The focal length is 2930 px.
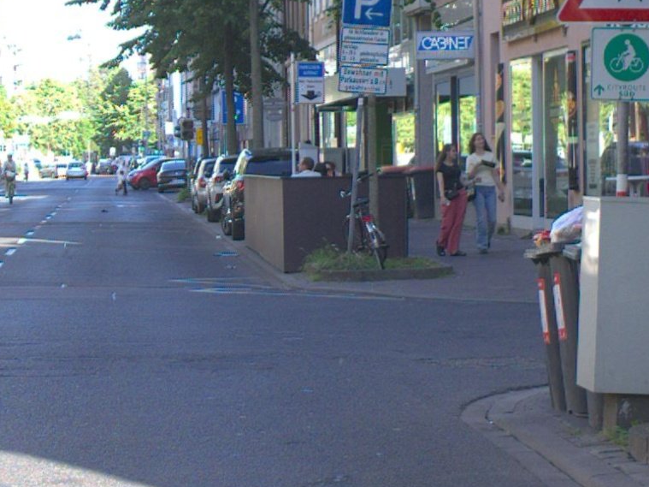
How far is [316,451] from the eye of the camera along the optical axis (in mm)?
15468

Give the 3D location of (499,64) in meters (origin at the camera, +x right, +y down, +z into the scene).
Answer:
(3.05, -3.09, 51.31)

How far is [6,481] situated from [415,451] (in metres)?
2.46

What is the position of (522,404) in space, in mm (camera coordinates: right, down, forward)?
(1246, 1007, 18640)

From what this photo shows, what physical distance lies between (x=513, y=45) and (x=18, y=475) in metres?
37.4

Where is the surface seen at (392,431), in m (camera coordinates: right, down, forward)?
(0.38, 1.04, 16.43)

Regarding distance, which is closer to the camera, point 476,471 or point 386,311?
point 476,471

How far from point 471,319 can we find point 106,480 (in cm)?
1362

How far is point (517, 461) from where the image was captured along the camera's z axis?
590 inches

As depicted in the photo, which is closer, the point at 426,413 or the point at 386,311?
the point at 426,413

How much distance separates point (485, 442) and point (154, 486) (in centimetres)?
301

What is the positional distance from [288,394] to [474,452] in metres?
3.44

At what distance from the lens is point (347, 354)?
22.6 metres

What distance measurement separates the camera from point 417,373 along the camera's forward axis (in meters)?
20.6

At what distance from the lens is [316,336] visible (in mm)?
24737

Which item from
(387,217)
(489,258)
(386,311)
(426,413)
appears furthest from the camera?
(489,258)

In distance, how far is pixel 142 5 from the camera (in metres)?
77.8

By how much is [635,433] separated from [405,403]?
3.08 m

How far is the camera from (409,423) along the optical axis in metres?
17.1

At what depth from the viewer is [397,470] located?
14754 millimetres

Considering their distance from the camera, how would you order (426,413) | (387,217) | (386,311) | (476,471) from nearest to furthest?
1. (476,471)
2. (426,413)
3. (386,311)
4. (387,217)

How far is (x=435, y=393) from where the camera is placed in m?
19.2
